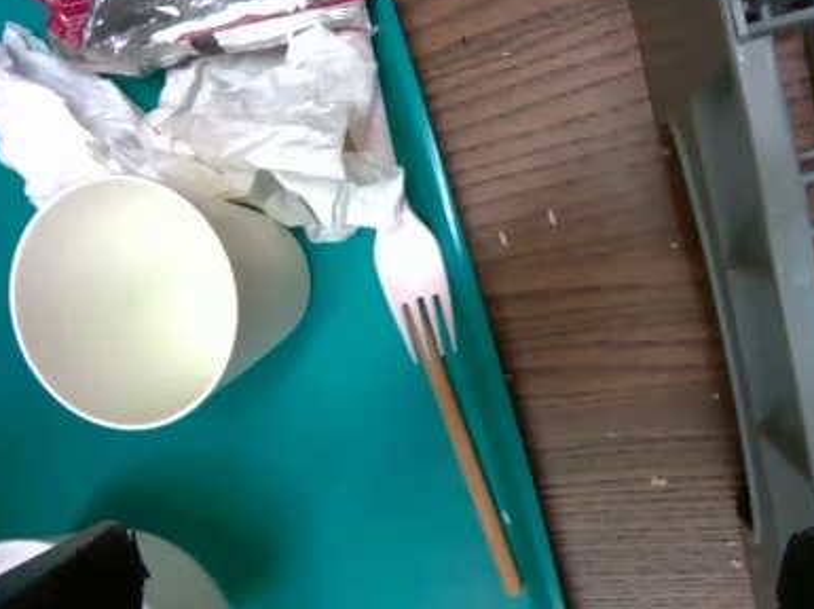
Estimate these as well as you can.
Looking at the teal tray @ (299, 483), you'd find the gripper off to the right in this shot.
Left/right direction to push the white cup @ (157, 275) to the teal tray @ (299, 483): right.
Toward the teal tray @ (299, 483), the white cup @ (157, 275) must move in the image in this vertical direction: down.
